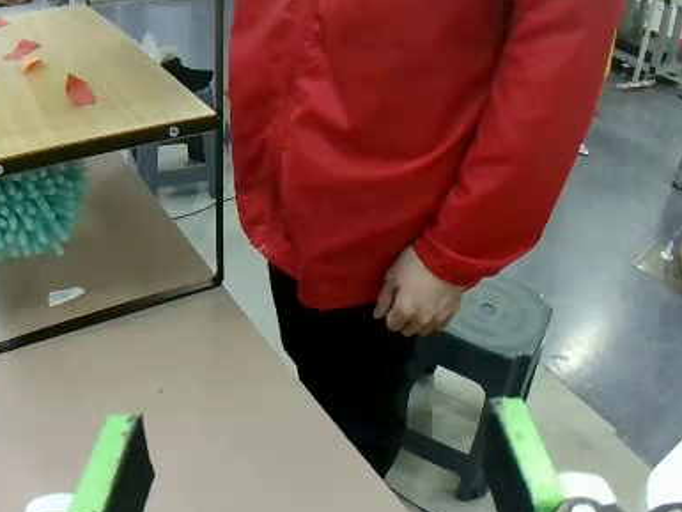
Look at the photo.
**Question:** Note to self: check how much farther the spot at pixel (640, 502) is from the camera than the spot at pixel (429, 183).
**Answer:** by 87.3 centimetres

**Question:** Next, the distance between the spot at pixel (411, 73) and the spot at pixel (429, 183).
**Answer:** 10.0 centimetres

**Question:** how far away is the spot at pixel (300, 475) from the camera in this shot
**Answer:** It's about 40.7 centimetres away.

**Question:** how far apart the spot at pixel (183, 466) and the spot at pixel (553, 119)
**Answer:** I'd say 37.1 centimetres.

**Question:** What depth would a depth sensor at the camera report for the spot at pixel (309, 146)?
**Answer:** The camera is 57.0 centimetres from the spot at pixel (309, 146).

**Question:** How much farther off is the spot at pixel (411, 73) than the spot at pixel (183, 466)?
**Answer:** About 10.5 centimetres.

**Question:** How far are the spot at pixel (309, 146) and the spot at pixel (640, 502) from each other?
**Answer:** I'd say 137.8 centimetres.

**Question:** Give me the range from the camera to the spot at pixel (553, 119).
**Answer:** 47.0 centimetres from the camera.

